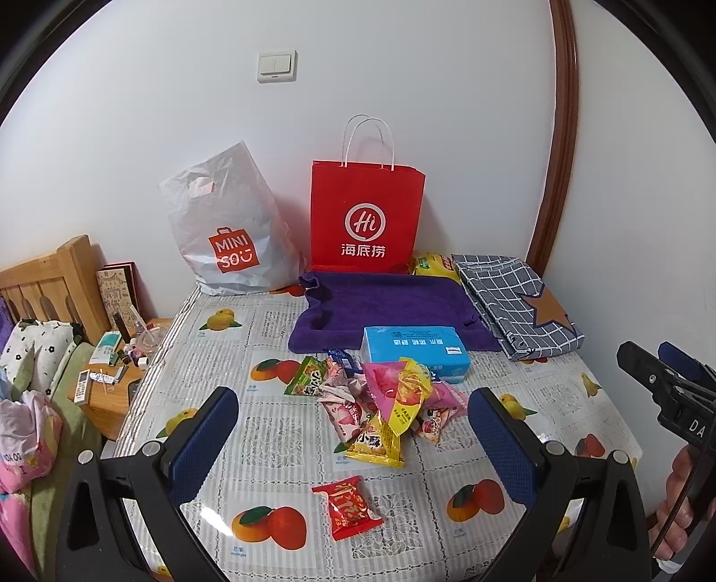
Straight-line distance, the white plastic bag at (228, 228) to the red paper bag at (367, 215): 28.0cm.
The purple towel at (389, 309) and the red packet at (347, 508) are 40.1cm apart.
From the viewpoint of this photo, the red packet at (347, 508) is 23.4cm away.
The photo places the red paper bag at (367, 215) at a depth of 54.5cm.
